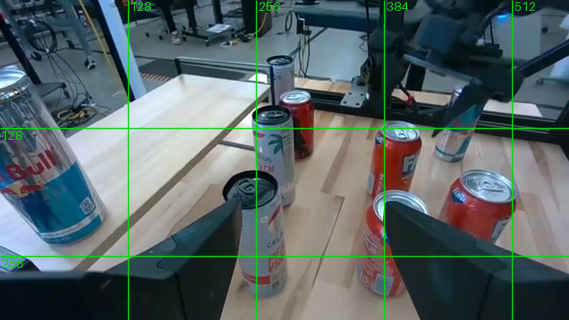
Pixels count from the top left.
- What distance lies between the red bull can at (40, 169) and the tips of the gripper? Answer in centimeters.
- About 21.0 cm.
